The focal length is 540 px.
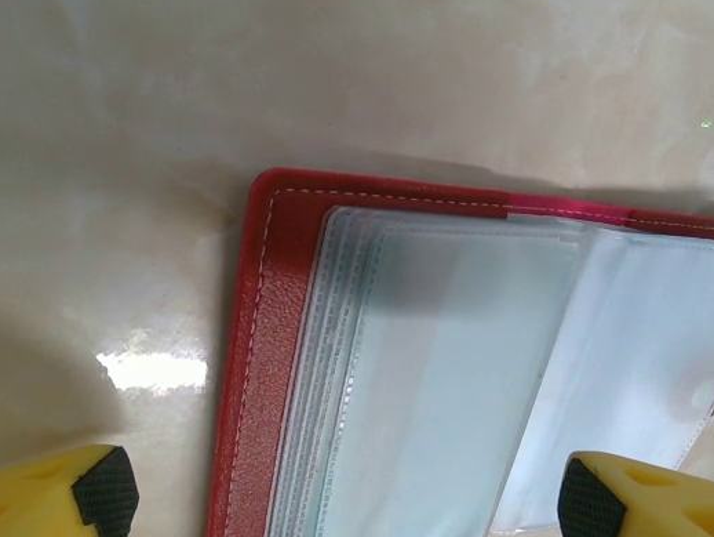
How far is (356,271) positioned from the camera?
99 mm

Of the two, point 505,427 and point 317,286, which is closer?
point 317,286

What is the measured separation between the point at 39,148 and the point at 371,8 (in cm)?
5.8

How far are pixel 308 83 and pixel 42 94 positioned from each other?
41mm

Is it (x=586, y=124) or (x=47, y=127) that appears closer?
(x=47, y=127)

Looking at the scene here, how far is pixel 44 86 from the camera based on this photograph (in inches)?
2.97

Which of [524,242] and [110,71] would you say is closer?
[110,71]

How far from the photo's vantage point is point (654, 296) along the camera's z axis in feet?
0.460

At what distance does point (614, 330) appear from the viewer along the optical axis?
0.461 ft

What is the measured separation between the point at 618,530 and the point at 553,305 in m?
0.058

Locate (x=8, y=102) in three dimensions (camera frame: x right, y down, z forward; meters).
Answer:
(-0.049, -0.023, 0.074)

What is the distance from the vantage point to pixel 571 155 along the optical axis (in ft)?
0.423

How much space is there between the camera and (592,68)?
0.400ft

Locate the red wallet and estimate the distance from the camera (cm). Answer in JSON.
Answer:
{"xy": [254, 396], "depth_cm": 10.4}

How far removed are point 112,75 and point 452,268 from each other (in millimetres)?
68

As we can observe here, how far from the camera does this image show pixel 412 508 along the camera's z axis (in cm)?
12.9

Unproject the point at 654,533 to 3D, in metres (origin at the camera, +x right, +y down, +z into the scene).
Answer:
(0.037, 0.033, 0.068)

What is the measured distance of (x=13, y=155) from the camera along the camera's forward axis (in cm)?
7.7
